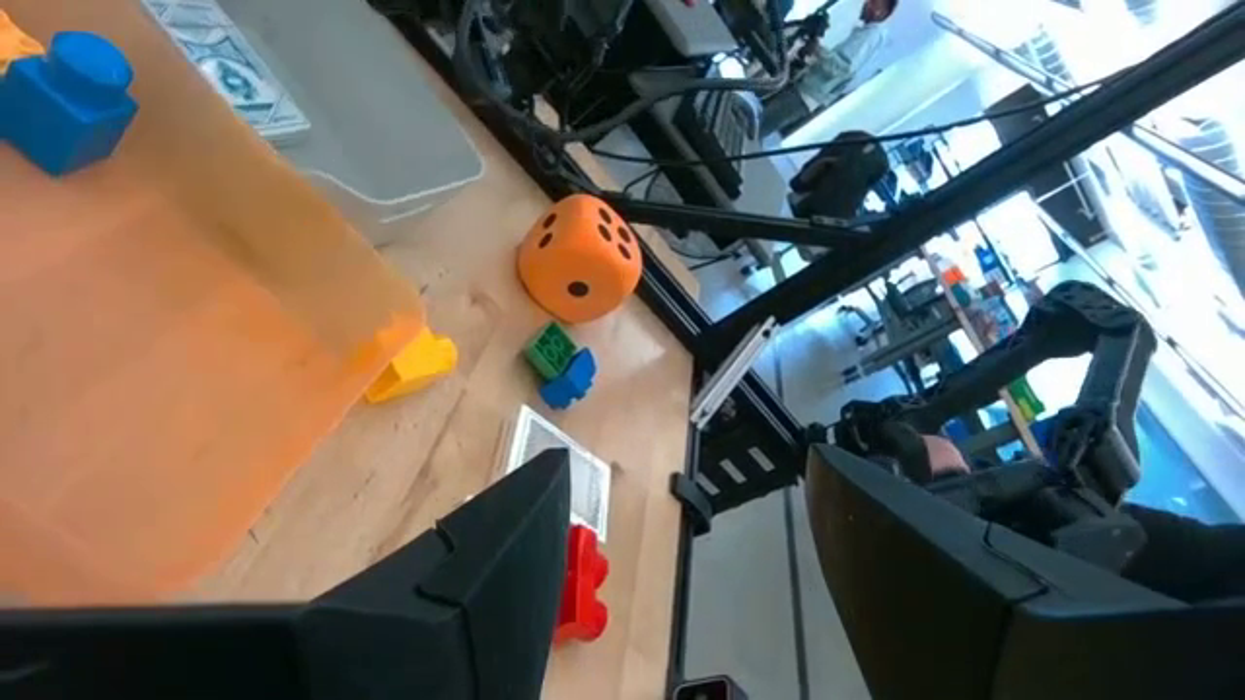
| gripper opening for the die at column 580, row 261 | 10 centimetres |
| the keyboard camera distance | 102 centimetres |
